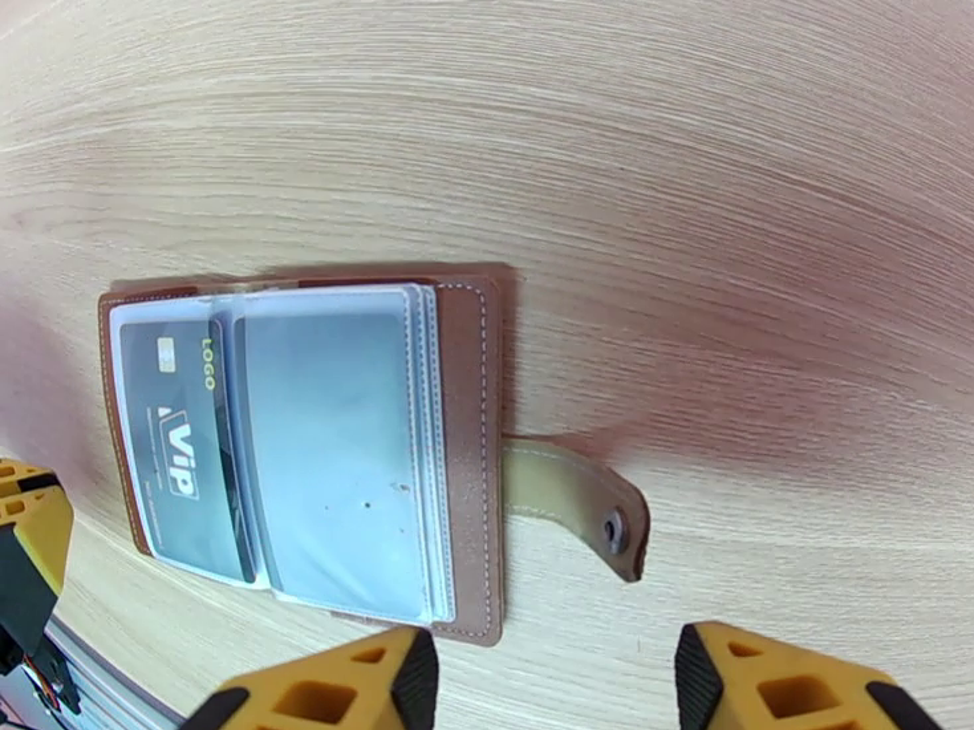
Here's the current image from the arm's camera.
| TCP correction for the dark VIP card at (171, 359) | Left 12.0 centimeters, then up 2.3 centimeters |
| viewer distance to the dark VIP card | 14.4 centimeters |
